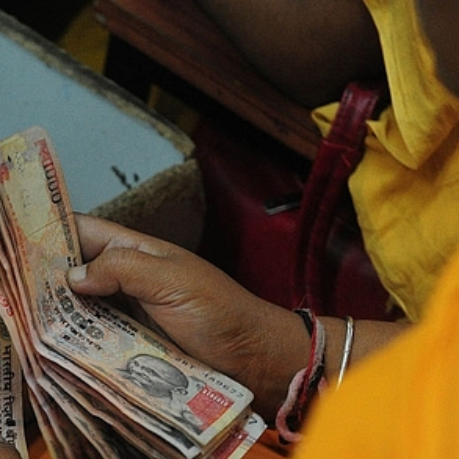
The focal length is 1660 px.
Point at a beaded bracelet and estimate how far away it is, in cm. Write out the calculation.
Pixel: (304, 383)
Endpoints: (287, 442), (317, 317)
Span in pixels = sqrt((317 - 287)**2 + (442 - 317)**2) = 129 px
Actual span ~ 6.0 cm
Distance = focal length * actual span / span in pixels = 1660 * 6.0 / 129 = 77.2 cm
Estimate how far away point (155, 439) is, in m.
0.719
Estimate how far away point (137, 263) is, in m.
0.751
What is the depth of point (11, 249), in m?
0.743
